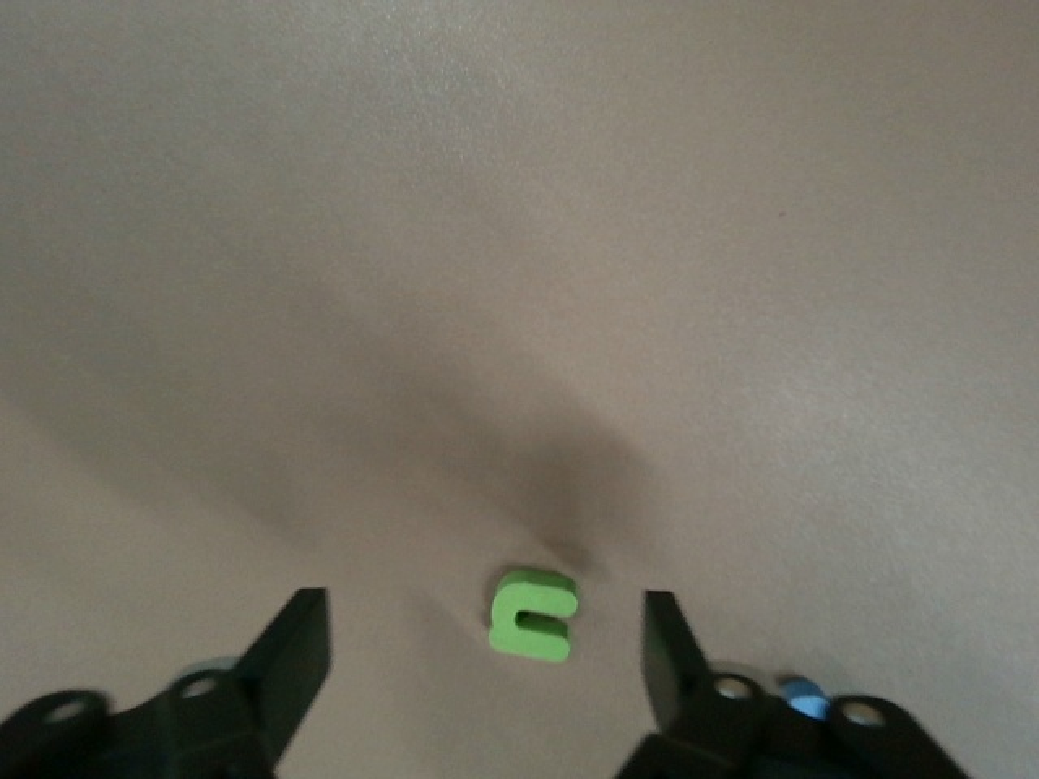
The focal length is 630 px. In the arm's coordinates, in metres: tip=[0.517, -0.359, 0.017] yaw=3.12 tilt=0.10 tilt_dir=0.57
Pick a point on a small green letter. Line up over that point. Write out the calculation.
Small green letter: pixel (534, 614)
Spot straight below the gripper: (493, 603)
Offset right in the image ~ 0.011 m
Offset up in the image ~ -0.007 m
Image right, in the arm's axes = (cos(yaw), sin(yaw)) = (cos(3.12), sin(3.12)) = (-1.000, 0.022)
Image up, in the arm's axes = (-sin(yaw), cos(yaw)) = (-0.022, -1.000)
Move = offset right * image right + offset up * image up = 0.011 * (-1.000, 0.022) + (-0.007) * (-0.022, -1.000) = (-0.011, 0.007) m
Goal = tip + move = (0.517, -0.359) + (-0.011, 0.007) = (0.506, -0.352) m
Distance to move = sqrt((-0.011)**2 + 0.007**2) = 0.013 m
Already lined up (within 0.02 m)? 0.013 < 0.02, so yes
